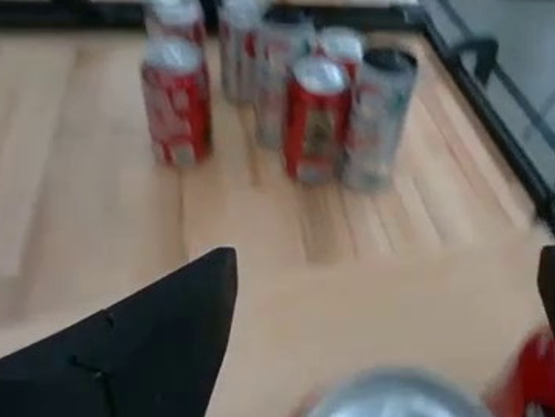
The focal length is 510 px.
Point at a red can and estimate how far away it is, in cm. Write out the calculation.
Position in the image: (175, 89)
Opposite edges: (170, 39), (183, 164)
Size in pixels = √((183 - 170)² + (164 - 39)²) = 126 px
Actual size ≈ 12.7 cm
Depth = focal length · actual size / size in pixels = 510 · 12.7 / 126 = 51.4 cm
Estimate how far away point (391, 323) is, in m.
0.282
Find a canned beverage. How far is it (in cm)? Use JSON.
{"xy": [317, 110], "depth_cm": 48.3}
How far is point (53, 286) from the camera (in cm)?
42.4
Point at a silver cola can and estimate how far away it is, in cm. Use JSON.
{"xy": [286, 30], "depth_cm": 48.6}
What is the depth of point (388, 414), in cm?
12.6
